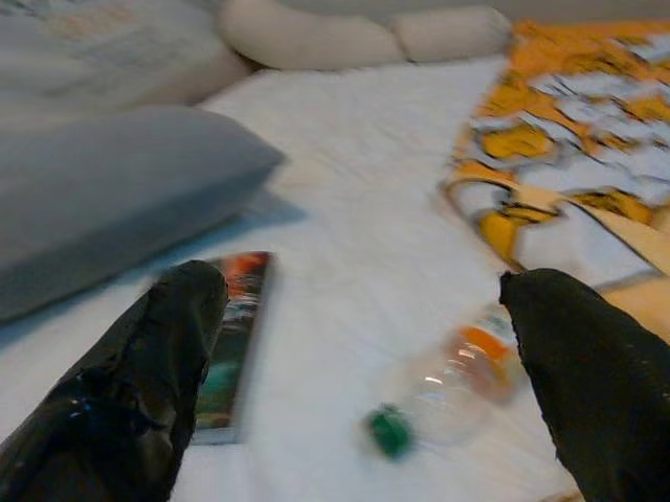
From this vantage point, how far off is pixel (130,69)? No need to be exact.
84 centimeters.

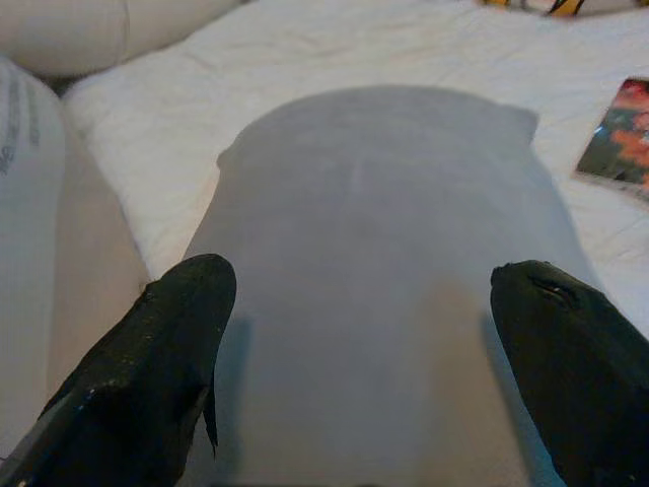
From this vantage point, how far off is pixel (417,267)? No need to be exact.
15 centimeters.

